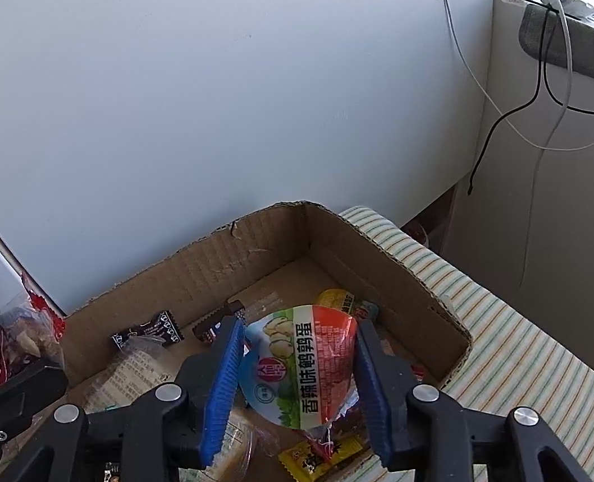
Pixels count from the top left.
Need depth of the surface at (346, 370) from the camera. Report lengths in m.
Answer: 0.105 metres
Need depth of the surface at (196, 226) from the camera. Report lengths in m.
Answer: 0.262 metres
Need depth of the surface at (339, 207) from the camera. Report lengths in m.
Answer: 0.368 metres
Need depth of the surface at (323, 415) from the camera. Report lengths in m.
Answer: 0.103 metres
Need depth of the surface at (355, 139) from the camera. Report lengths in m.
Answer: 0.327 metres
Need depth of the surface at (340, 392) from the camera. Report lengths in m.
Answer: 0.104 metres
